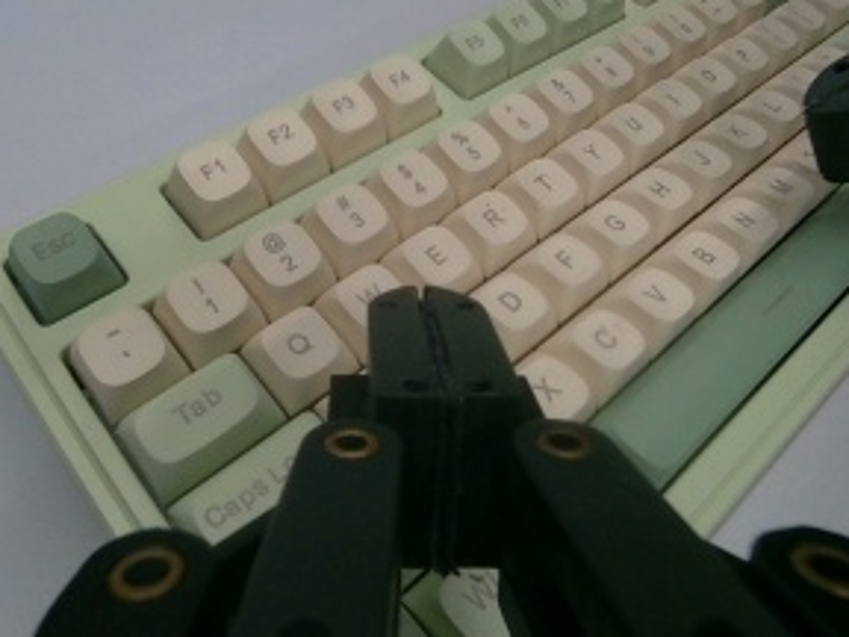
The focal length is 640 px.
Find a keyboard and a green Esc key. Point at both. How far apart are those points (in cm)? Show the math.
Keyboard: at (555, 163), depth ≈ 16.2 cm
Green Esc key: at (60, 266), depth ≈ 12.8 cm
Offset in the image plane ≈ 11.4 cm
Depth offset = 16.2 − 12.8 = 3.4 cm
Total distance = √(offset in the image plane² + depth offset²) = √(11.4² + 3.4²) = 11.9 cm
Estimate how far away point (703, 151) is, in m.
0.171
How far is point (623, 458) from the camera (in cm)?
6.6
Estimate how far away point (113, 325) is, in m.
0.123
